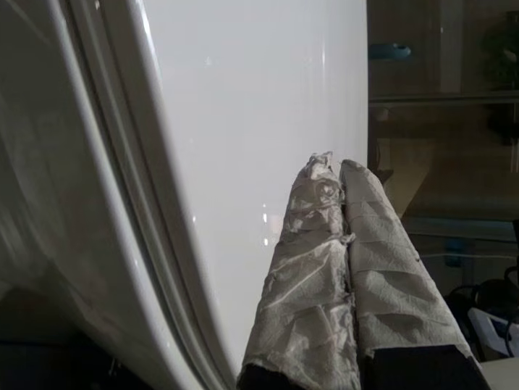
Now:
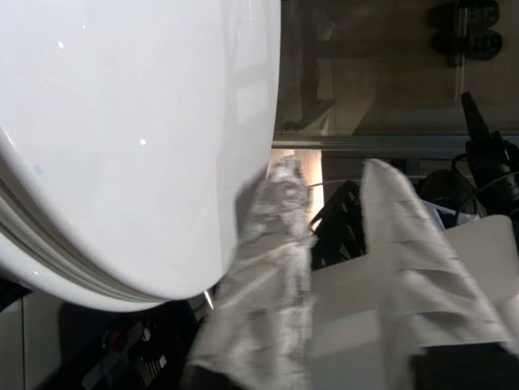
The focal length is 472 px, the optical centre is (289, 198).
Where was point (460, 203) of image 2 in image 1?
[511, 315]
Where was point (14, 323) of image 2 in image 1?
out of view
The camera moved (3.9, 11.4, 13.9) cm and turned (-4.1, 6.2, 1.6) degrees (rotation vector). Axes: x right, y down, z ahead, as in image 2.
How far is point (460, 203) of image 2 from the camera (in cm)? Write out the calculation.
In image 1: (511, 315)
Lens distortion: small
With the camera's turn undone = (511, 315) rotated by (4.1, -6.2, -1.6) degrees = (451, 270)
Parallax in y = 270 − 203 = 67 px
Pixels from centre = 270 − 198 = 72 px
Depth = (focal length × move down − pixels from centre × move ahead) ÷ parallax = (472 × 11.4 − 72 × 13.9) ÷ 67 = (5380.8 − 1000.8) ÷ 67 = 4380 ÷ 67 = 65.4 cm
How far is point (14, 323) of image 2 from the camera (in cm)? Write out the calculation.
In image 1: out of view, so can't triangulate
Estimated depth ≈ 42.5 cm
